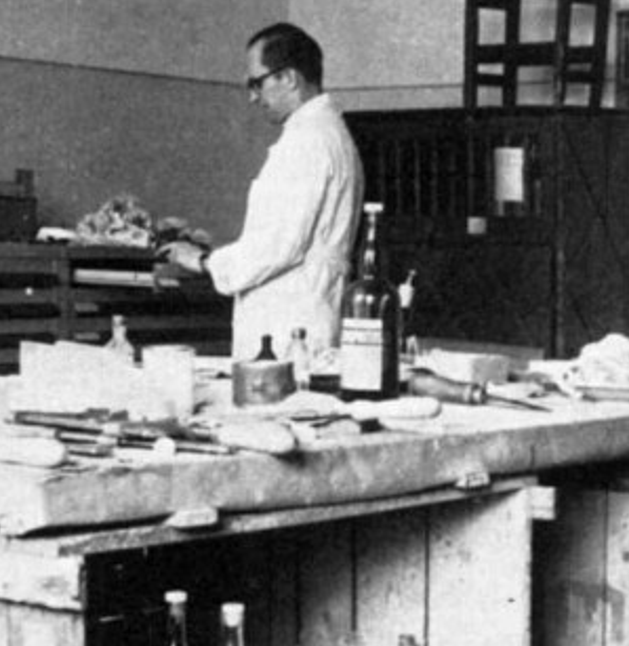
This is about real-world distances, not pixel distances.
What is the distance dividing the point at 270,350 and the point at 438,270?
11.1 feet

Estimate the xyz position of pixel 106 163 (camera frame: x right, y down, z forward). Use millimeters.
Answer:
(-811, -623, 7083)

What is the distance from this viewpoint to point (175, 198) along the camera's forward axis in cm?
740

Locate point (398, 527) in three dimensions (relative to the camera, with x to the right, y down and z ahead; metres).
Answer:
(0.15, 0.36, 3.12)

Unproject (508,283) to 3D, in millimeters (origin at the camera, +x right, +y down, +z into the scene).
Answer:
(688, -142, 6376)

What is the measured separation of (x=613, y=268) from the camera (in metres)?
6.62

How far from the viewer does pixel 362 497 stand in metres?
2.69

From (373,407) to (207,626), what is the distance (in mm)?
537

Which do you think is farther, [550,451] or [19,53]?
[19,53]

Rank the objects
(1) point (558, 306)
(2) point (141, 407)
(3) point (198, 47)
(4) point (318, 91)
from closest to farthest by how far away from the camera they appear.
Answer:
1. (2) point (141, 407)
2. (4) point (318, 91)
3. (1) point (558, 306)
4. (3) point (198, 47)

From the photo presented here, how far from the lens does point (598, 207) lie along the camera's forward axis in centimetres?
652

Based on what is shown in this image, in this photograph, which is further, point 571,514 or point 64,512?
point 571,514

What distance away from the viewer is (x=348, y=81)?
25.2 ft

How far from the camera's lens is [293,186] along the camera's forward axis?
463 cm

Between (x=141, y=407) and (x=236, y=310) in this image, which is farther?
(x=236, y=310)

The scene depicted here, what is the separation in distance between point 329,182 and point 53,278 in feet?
5.09

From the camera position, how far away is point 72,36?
6.92 metres

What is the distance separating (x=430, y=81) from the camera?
7413mm

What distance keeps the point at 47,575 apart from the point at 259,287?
2.51 metres

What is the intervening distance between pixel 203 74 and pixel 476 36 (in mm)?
1296

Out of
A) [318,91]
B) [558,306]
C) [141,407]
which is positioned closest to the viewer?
[141,407]

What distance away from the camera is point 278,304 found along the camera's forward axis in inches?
185

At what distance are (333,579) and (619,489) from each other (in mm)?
556
